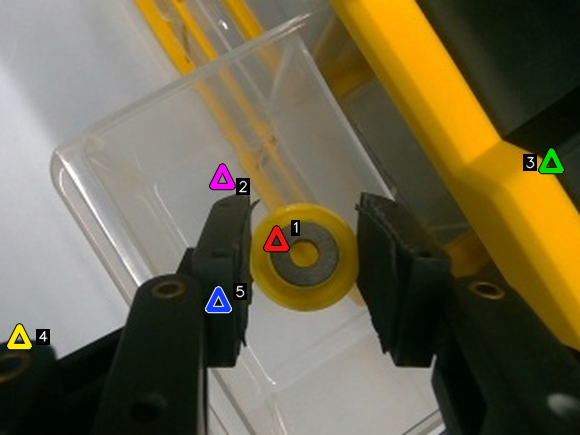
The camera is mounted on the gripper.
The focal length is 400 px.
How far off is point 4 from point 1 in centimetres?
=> 38.0
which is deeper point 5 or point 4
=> point 4
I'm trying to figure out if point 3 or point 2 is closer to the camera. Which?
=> point 3
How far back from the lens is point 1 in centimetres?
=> 8.8
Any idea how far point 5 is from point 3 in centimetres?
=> 8.9
